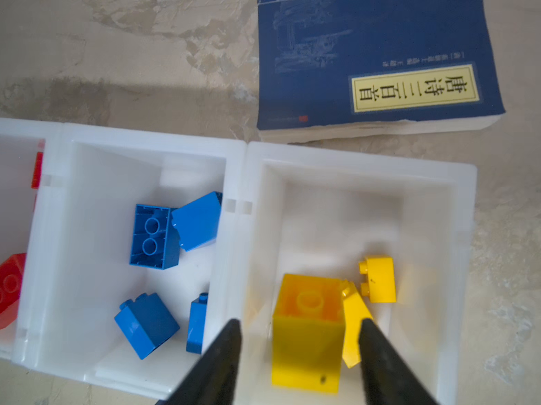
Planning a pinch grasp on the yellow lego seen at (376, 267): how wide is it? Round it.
~2 centimetres

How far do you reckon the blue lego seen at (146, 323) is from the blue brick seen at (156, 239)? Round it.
~6 centimetres

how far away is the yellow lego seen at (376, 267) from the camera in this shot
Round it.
~18 centimetres

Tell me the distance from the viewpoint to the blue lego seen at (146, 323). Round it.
~19 centimetres

